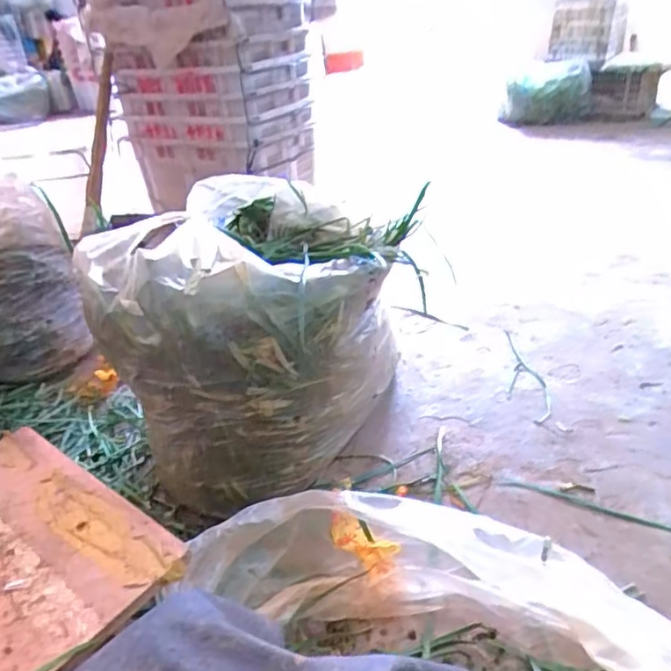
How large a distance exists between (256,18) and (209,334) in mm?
1203

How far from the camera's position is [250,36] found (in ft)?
5.436

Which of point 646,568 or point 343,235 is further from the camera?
point 343,235

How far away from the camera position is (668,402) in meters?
1.063

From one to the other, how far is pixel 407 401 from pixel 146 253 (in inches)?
22.76

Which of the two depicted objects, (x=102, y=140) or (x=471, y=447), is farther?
(x=102, y=140)

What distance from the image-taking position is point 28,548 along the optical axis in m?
0.600

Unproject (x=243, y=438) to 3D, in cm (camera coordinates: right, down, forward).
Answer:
(-13.5, 15.2, 86.1)

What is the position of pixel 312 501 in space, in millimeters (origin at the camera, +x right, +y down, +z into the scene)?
(-29, 209, 732)

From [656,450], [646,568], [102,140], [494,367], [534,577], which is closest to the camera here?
[534,577]

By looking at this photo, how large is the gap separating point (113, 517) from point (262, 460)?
289mm

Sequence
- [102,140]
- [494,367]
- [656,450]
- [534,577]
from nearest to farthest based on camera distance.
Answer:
[534,577], [656,450], [494,367], [102,140]

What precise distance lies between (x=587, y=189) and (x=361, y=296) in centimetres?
139.5

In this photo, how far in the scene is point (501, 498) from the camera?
927 millimetres

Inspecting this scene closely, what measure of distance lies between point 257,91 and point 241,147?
0.162 metres

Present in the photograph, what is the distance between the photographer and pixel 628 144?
2294 mm

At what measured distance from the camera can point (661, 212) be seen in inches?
68.02

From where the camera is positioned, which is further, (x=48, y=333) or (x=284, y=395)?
(x=48, y=333)

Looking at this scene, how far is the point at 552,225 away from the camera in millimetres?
1685

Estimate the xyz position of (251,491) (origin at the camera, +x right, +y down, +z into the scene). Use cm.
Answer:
(-13.1, 24.4, 91.6)

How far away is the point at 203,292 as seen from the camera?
30.69 inches

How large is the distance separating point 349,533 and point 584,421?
0.524 m

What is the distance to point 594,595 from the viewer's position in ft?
2.125
